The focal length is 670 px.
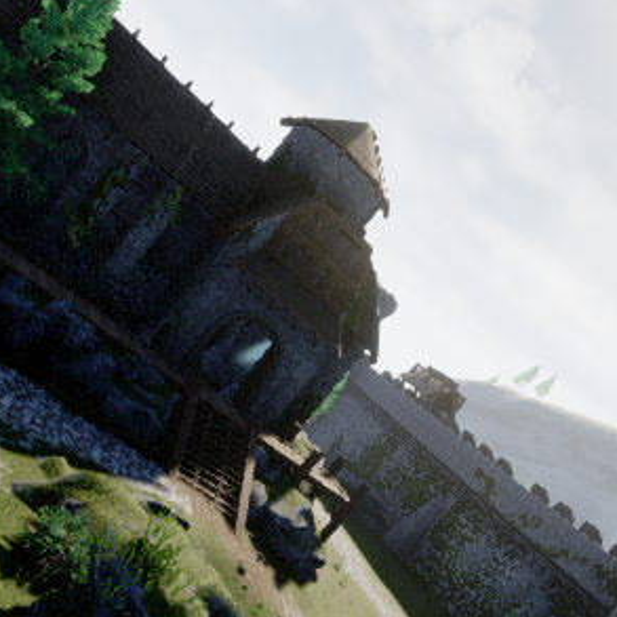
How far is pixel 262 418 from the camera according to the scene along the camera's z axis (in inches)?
1163

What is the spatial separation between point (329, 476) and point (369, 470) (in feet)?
81.5

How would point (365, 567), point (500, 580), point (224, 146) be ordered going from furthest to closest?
1. point (500, 580)
2. point (365, 567)
3. point (224, 146)

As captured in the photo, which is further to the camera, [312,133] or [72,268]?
[312,133]

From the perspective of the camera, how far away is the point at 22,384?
20.3 metres

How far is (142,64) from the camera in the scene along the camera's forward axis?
2928cm

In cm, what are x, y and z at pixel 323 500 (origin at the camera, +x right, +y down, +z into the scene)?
(115, 1430, 4833)

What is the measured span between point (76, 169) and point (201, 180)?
4801 millimetres

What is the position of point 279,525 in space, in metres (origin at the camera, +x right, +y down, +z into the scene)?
(-1.11, 8.37, 24.97)

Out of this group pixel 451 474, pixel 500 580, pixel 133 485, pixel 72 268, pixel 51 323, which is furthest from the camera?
pixel 451 474

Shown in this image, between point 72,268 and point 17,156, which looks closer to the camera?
point 17,156

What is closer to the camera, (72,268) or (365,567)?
(72,268)

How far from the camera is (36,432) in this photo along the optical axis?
17.9m

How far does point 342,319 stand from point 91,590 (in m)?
20.4

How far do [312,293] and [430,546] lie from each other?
2872 centimetres

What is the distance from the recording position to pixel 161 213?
29.3 meters

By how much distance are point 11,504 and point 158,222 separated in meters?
17.7

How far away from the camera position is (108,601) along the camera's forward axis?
10071mm

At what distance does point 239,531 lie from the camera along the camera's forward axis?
22584mm

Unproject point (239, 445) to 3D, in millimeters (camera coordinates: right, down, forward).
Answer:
(-2727, 5552, 26563)

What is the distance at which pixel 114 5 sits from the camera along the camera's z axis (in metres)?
24.9

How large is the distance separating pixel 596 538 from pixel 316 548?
84.7 feet

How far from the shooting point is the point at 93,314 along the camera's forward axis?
83.4 feet
